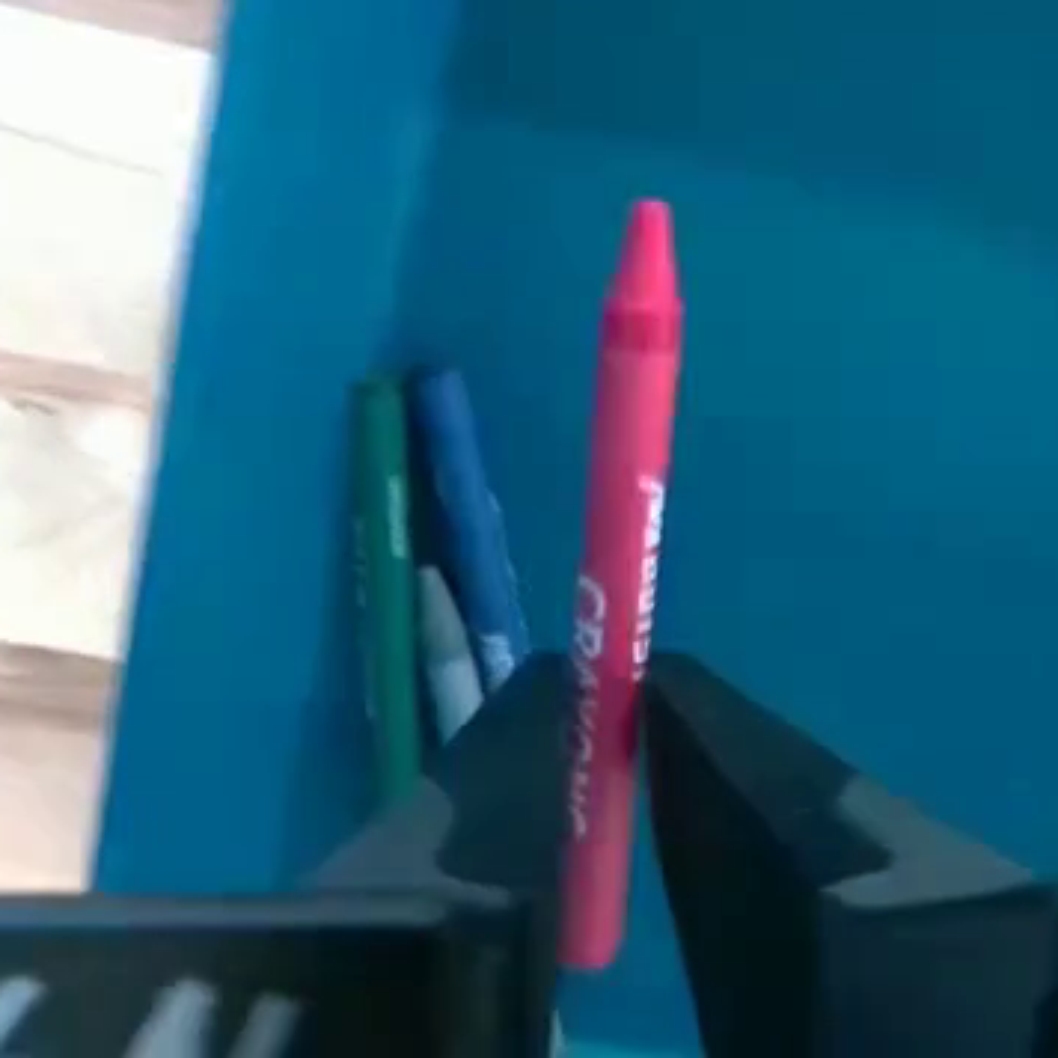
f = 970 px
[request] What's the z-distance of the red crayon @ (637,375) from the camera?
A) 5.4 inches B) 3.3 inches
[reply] B
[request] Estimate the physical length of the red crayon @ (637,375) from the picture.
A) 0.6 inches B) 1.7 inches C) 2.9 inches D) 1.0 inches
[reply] C
